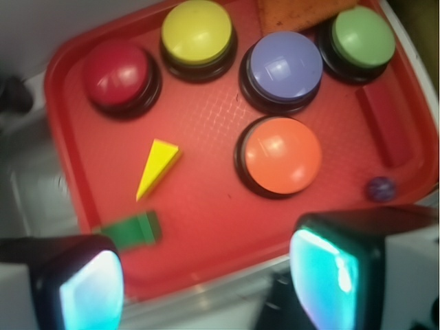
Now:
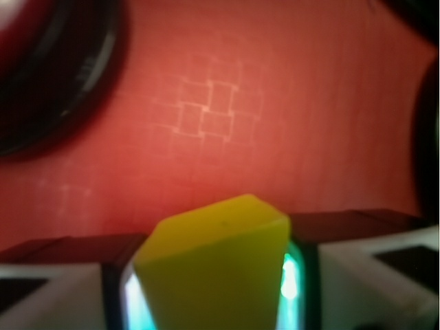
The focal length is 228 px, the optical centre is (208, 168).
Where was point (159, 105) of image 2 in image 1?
[162, 115]
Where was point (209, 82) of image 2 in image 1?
[177, 112]
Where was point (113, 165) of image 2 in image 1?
[144, 129]
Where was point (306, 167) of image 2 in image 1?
[198, 144]
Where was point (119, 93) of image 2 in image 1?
[152, 109]
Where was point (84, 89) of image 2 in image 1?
[143, 107]
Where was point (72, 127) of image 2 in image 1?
[136, 115]
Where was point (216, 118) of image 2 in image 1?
[176, 123]
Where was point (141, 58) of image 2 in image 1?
[160, 101]
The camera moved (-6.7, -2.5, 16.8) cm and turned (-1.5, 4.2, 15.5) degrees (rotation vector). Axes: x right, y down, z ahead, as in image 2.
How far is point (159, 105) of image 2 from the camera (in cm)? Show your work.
Match in image 1: (162, 115)
Lens distortion: small
Corrected for the turn = (162, 115) rotated by (1.5, -4.2, -15.5) degrees = (130, 125)
Shift in x = 130 - 159 = -29 px
Pixels from centre = 130 - 208 = -78 px
Depth = (focal length * move right - pixels from centre * move ahead) / shift = (228 * (-6.7) - (-78) * 16.8) / (-29) = (-1527.6 - (-1310.4)) / (-29) = -217.2 / (-29) = 7.5 cm
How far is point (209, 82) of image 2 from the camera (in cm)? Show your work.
Match in image 1: (177, 112)
Lens distortion: small
Corrected for the turn = (177, 112) rotated by (1.5, -4.2, -15.5) degrees = (145, 118)
Shift in x = 145 - 209 = -64 px
Pixels from centre = 145 - 208 = -63 px
Depth = (focal length * move right - pixels from centre * move ahead) / shift = (228 * (-6.7) - (-63) * 16.8) / (-64) = (-1527.6 - (-1058.4)) / (-64) = -469.2 / (-64) = 7.3 cm
